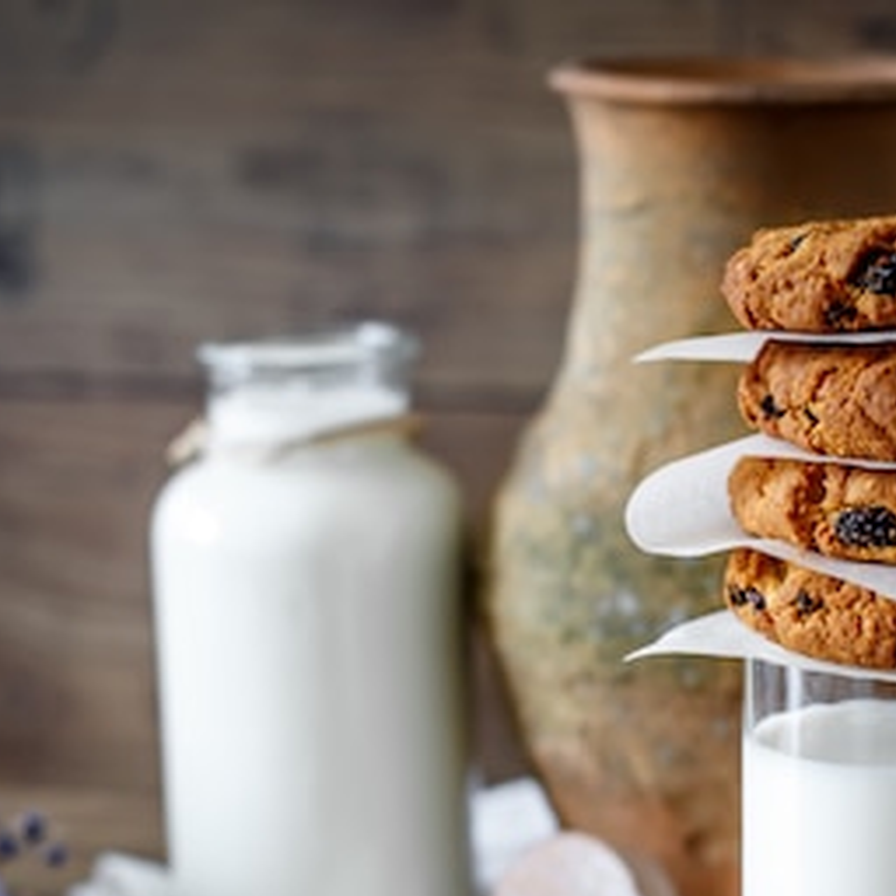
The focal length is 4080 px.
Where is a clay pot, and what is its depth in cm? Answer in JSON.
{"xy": [652, 414], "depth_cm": 106.7}
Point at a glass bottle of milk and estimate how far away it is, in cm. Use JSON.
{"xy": [313, 659], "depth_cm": 110.2}
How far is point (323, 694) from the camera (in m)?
1.11
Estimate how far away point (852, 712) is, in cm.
89.9
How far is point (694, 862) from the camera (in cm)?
108.7
